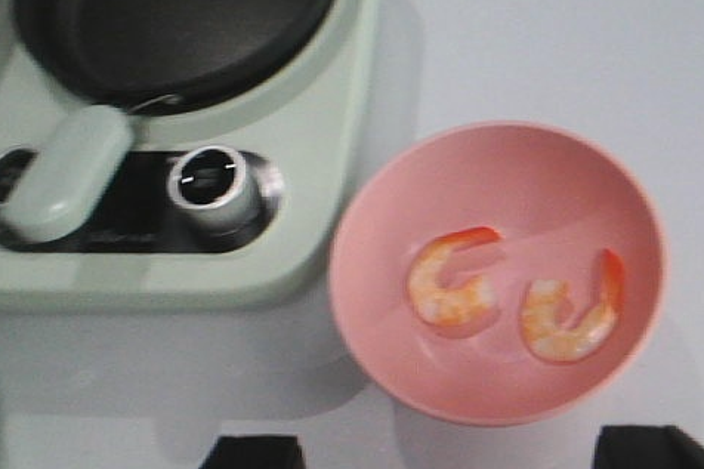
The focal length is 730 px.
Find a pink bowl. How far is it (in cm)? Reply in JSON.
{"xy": [561, 203], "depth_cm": 32.6}
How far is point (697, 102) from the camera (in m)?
0.377
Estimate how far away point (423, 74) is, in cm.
40.3
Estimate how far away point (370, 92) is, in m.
0.403
